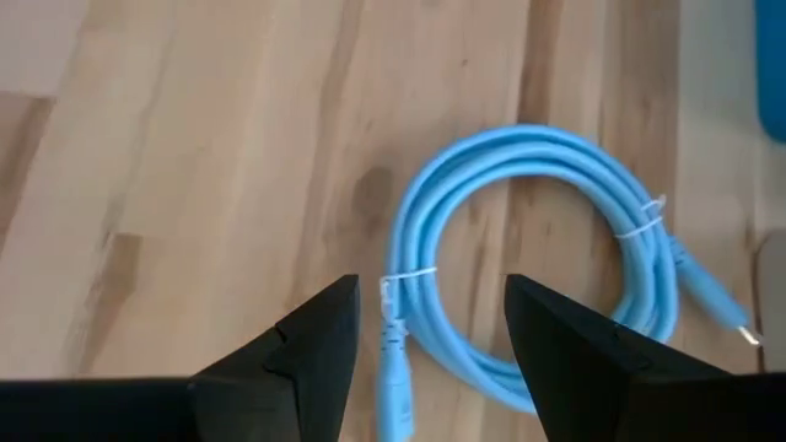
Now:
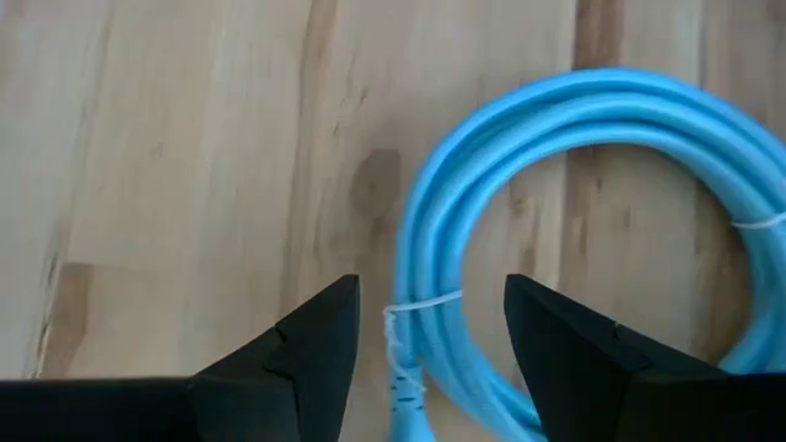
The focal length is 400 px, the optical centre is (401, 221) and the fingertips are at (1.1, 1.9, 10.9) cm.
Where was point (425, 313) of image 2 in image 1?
[409, 282]
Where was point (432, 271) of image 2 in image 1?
[416, 254]
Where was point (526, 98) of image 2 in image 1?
[485, 139]
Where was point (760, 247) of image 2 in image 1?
[628, 250]
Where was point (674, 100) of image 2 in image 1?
[581, 151]
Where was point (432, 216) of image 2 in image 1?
[417, 216]
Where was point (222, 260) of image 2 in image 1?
[249, 240]
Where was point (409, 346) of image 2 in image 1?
[397, 304]
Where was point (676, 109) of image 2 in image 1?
[582, 158]
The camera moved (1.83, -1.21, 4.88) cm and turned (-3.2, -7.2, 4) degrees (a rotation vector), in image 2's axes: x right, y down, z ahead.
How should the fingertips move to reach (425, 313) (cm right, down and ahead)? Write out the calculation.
Same point in image 1: (409, 282)
Lens distortion: small
With the camera's turn undone = (409, 282) rotated by (3.2, 7.2, -4) degrees = (463, 257)
Disparity in y = 257 - 313 = -56 px
Pixels from centre = 257 - 221 = 36 px
Depth = (focal length * move down - pixels from centre * move ahead) / disparity = (400 * (-1.21) - 36 * 4.88) / (-56) = (-484 - 175.68) / (-56) = -659.68 / (-56) = 11.8 cm
Right of the camera = (x - centre x) * depth / focal length = (425 - 401) * 11.8 / 400 = 0.7 cm
Down from the camera = (y - centre y) * depth / focal length = (313 - 221) * 11.8 / 400 = 2.7 cm
From the fingertips = (right, down, depth) - fingertips = (0.7, 2.7, 11.8) - (1.1, 1.9, 10.9) = (-0.4, 0.8, 0.9) cm
Would the fingertips close on that exact spot? maybe
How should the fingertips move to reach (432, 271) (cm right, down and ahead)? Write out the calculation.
Same point in image 1: (416, 254)
Lens distortion: small
With the camera's turn undone = (416, 254) rotated by (3.2, 7.2, -4) degrees = (468, 229)
Disparity in y = 229 - 271 = -42 px
Pixels from centre = 229 - 221 = 8 px
Depth = (focal length * move down - pixels from centre * move ahead) / disparity = (400 * (-1.21) - 8 * 4.88) / (-42) = (-484 - 39.04) / (-42) = -523.04 / (-42) = 12.5 cm
Right of the camera = (x - centre x) * depth / focal length = (432 - 401) * 12.5 / 400 = 1.0 cm
Down from the camera = (y - centre y) * depth / focal length = (271 - 221) * 12.5 / 400 = 1.6 cm
From the fingertips = (right, down, depth) - fingertips = (1.0, 1.6, 12.5) - (1.1, 1.9, 10.9) = (-0.1, -0.3, 1.6) cm
Would the fingertips close on that exact spot? no
